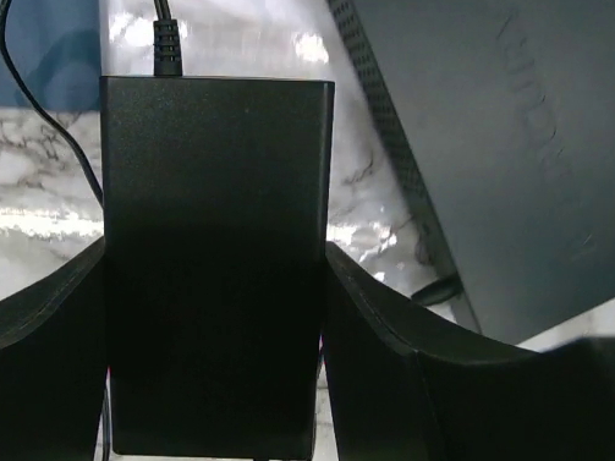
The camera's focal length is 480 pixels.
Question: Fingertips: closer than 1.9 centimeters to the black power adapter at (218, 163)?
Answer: no

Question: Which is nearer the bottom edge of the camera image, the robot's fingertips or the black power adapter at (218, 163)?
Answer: the robot's fingertips

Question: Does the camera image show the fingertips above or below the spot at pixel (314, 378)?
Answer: above

